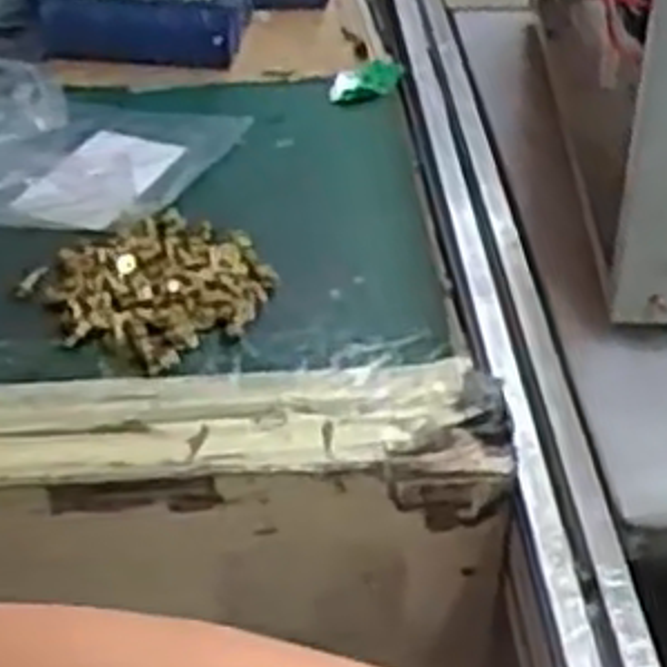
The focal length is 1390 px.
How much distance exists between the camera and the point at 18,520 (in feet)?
2.177

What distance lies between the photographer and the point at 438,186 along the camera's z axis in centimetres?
89.3

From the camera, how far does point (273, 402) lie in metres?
0.691

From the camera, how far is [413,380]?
709 mm

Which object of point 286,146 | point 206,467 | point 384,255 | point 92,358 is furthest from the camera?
point 286,146

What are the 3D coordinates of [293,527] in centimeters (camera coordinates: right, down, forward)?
(-1.9, 9.3, 67.7)

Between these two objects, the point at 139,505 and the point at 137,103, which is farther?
the point at 137,103

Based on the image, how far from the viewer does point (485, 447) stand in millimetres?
672

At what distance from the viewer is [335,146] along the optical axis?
36.06 inches

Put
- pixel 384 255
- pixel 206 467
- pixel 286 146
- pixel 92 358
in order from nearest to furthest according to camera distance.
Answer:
pixel 206 467 → pixel 92 358 → pixel 384 255 → pixel 286 146

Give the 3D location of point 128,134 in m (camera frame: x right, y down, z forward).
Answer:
(-0.134, -0.131, 0.924)

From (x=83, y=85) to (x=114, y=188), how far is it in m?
0.200

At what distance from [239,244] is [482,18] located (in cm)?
43.5

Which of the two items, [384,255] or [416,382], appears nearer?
[416,382]

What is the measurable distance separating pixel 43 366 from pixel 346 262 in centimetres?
17.7

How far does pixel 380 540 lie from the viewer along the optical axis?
68.1cm

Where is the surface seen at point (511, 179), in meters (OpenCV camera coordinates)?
(0.118, -0.102, 0.912)

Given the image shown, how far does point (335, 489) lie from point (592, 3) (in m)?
0.593

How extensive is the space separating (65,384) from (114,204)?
150 mm

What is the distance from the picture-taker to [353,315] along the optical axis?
753 mm

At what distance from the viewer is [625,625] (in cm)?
59.1

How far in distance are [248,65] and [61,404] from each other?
1.285ft

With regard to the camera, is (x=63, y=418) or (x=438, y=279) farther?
(x=438, y=279)
